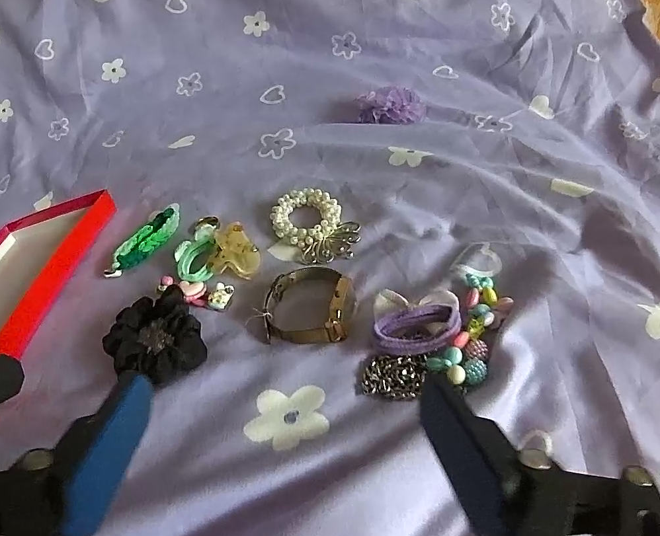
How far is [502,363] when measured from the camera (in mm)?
193

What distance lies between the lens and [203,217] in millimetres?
358

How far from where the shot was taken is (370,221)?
0.31 m

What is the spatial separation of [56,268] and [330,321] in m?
0.26

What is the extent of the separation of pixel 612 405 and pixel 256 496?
18.3 cm

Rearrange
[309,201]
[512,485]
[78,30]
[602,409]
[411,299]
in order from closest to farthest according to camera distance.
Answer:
[512,485], [602,409], [411,299], [309,201], [78,30]

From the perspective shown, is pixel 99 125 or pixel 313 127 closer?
pixel 313 127

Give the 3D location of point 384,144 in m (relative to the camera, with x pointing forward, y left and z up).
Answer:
(0.383, -0.055, 0.120)

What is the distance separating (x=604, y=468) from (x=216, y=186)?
1.274 feet

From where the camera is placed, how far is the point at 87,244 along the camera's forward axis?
0.35 metres

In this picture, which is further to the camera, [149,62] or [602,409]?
[149,62]

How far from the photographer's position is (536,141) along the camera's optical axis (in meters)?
0.36

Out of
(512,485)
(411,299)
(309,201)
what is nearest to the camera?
(512,485)

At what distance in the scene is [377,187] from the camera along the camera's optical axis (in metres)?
0.33

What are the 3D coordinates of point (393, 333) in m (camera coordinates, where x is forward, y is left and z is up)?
(0.225, -0.036, -0.037)

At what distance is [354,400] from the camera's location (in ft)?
0.67

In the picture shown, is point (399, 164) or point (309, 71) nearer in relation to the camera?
point (399, 164)

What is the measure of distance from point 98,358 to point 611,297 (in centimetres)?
33.8

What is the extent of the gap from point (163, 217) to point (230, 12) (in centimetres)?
39.1

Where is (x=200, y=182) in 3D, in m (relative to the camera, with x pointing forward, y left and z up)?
(0.399, 0.133, 0.089)

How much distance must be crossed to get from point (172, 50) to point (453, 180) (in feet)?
1.63

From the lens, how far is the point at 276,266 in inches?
11.66

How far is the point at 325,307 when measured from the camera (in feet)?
0.84
